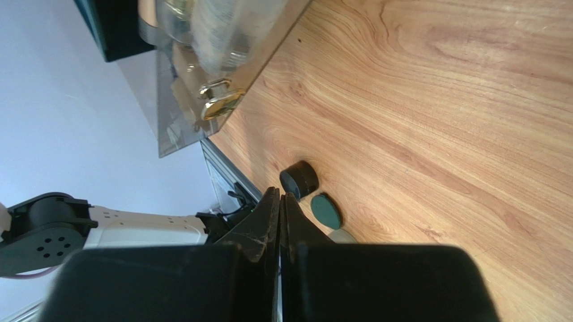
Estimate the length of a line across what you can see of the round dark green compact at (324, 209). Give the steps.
Real span ≈ 5.1 cm
Opposite edges: (314, 196), (338, 228)
Span in the image = √((338 − 314)² + (228 − 196)²) = 40 px
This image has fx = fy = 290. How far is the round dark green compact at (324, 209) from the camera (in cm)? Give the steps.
Distance = focal length × real span ÷ span in the image = 290 × 5.1 ÷ 40 = 37.0 cm
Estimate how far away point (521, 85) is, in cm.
15.3
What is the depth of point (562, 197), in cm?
15.9
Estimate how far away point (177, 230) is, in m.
0.51
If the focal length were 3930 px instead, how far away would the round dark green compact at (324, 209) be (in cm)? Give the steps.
Distance = focal length × real span ÷ span in the image = 3930 × 5.1 ÷ 40 = 501.1 cm
